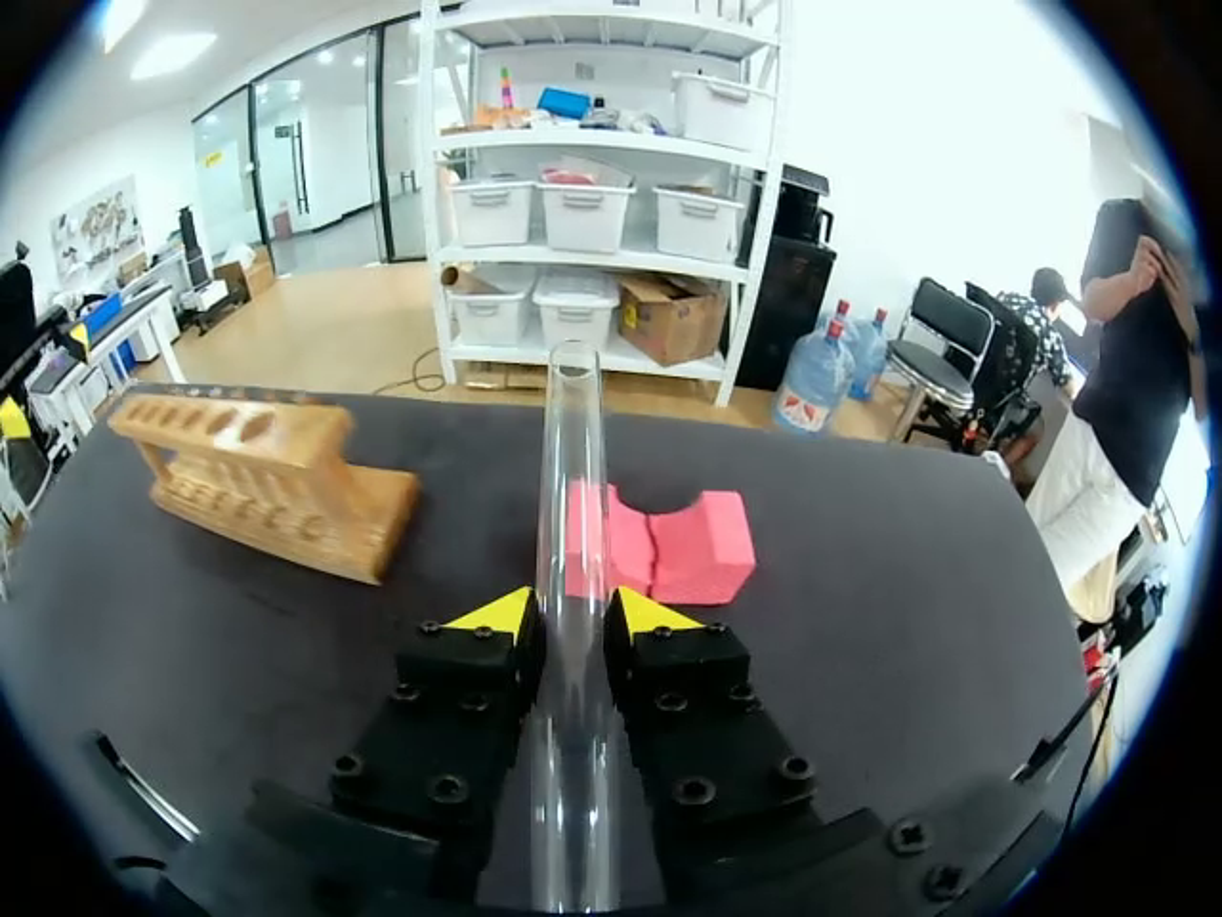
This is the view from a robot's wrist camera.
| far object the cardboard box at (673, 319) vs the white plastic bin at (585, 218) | the cardboard box |
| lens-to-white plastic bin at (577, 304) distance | 136.8 centimetres |
